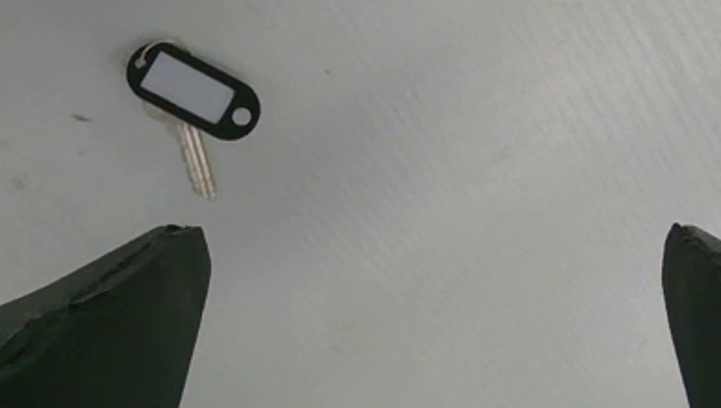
Input: Work out whether the spot at (37, 357) or the spot at (156, 195) is the more distant one.
Output: The spot at (156, 195) is more distant.
Input: Check whether the spot at (655, 271) lies at a greater depth than the spot at (708, 258).
Output: Yes.
Input: What's the z-distance of the spot at (443, 225) from the camera, in centimetres?
Output: The spot at (443, 225) sits about 31.8 cm away.
Input: Camera-to-spot at (638, 299) range, in centimetres?
Output: Depth: 33.2 cm.
Input: Work out how far the spot at (108, 125) is from the camera's viewpoint. (in centimetres)
Output: The depth is 30.3 cm.
